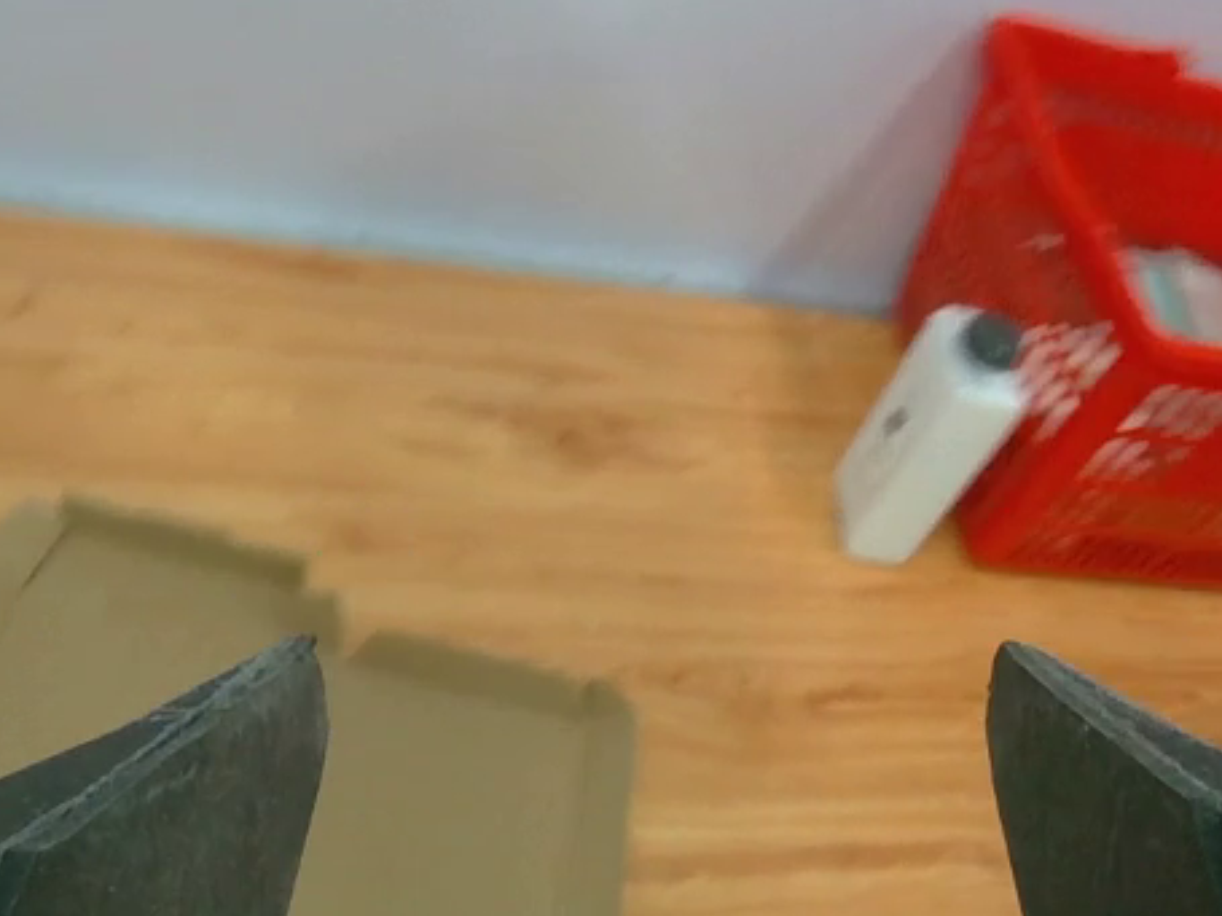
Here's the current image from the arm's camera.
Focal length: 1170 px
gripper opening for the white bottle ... 7.6 cm
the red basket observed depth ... 69.5 cm
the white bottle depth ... 65.7 cm
